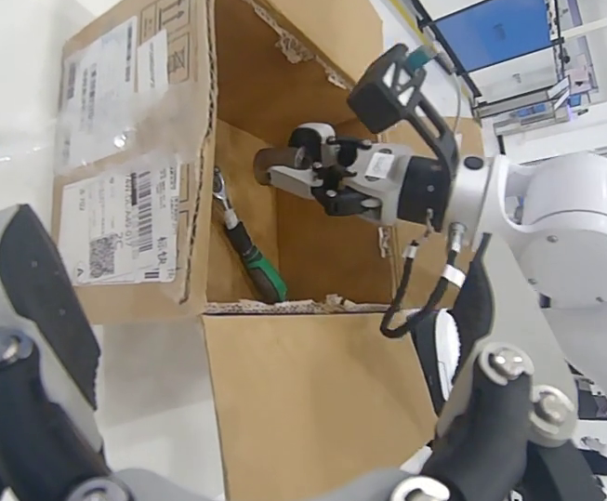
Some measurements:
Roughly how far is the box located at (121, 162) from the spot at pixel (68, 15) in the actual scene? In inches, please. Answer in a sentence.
The direct distance between the box located at (121, 162) and the spot at pixel (68, 15) works out to 7.1 inches.
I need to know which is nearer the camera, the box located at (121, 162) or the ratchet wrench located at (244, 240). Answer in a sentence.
Looking at the box located at (121, 162) and the ratchet wrench located at (244, 240), what sits nearer the lens is the box.
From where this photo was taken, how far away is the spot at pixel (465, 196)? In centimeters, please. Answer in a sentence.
From where the picture was taken, the spot at pixel (465, 196) is about 33.9 centimeters away.
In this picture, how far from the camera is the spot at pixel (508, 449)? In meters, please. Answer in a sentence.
From the lens, the spot at pixel (508, 449) is about 0.078 meters away.
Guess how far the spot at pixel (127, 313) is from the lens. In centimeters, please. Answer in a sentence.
The depth of the spot at pixel (127, 313) is 26.7 centimeters.
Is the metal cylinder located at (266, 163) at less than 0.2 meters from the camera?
Nope
